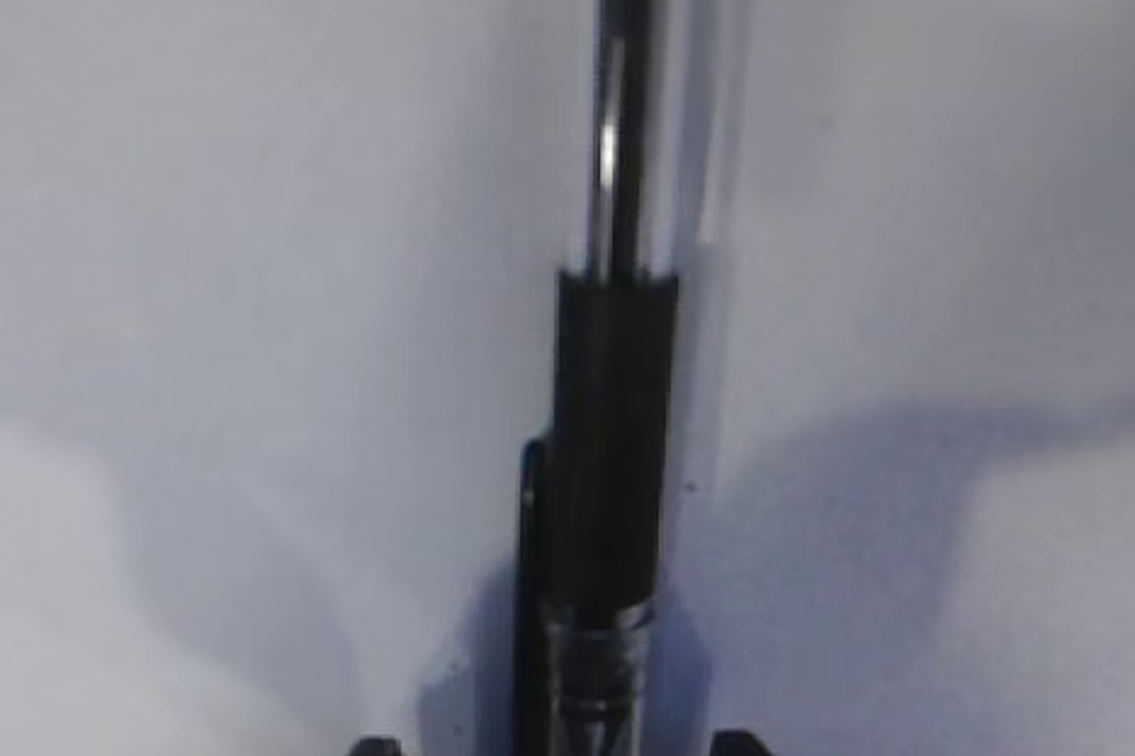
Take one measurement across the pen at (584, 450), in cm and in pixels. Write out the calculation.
Real size ~ 1.3 cm
Endpoints: (529, 446), (665, 456)
Size in pixels = sqrt((665 - 529)**2 + (456 - 446)**2) = 136 px
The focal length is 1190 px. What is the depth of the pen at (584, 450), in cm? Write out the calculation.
Depth = focal length * real size / size in pixels = 1190 * 1.3 / 136 = 11.4 cm
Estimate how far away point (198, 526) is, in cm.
11.6
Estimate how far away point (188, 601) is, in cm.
12.0
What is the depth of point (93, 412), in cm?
11.1
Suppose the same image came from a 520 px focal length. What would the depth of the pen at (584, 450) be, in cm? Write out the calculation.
Depth = focal length * real size / size in pixels = 520 * 1.3 / 136 = 5.0 cm
